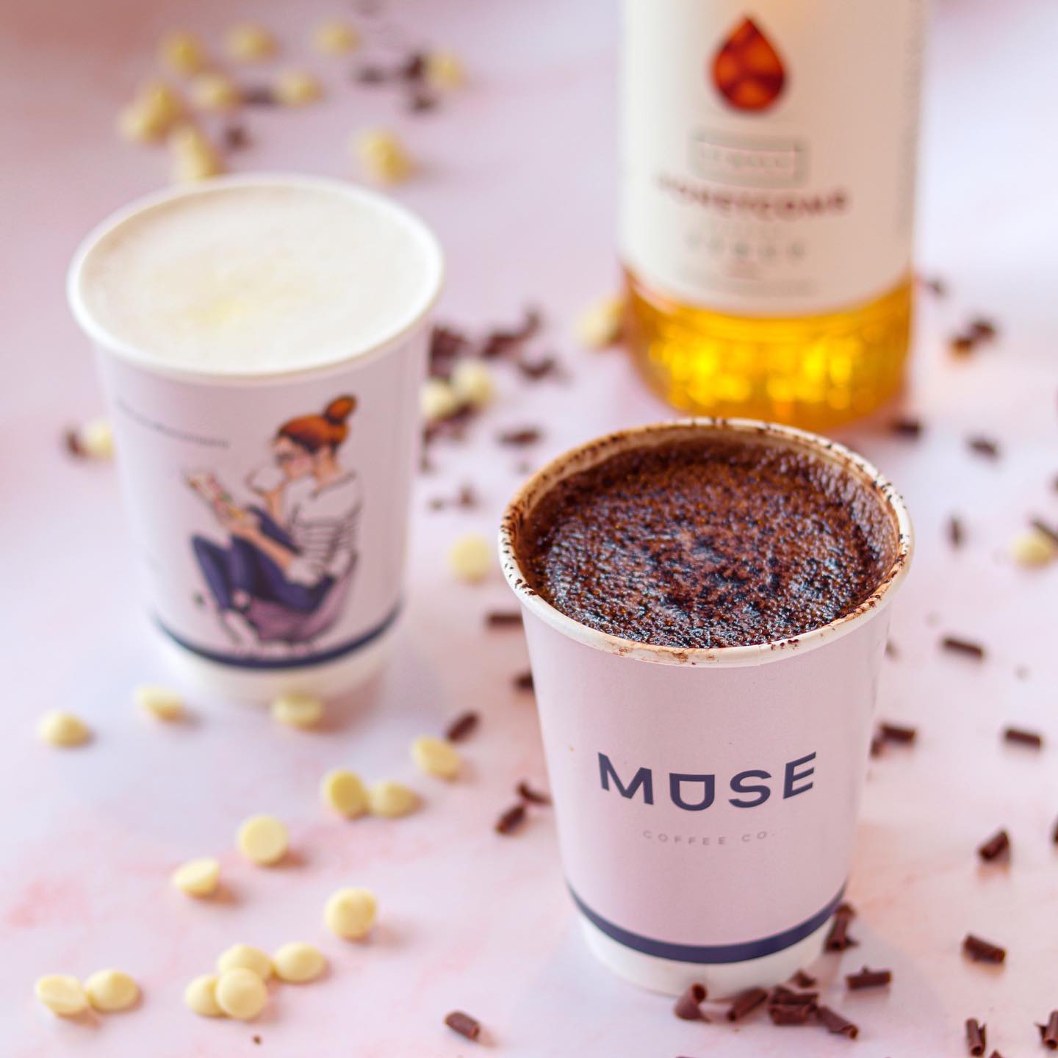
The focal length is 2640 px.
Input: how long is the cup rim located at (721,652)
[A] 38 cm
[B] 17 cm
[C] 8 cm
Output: [C] 8 cm
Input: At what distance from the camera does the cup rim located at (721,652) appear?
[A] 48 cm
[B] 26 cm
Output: [A] 48 cm
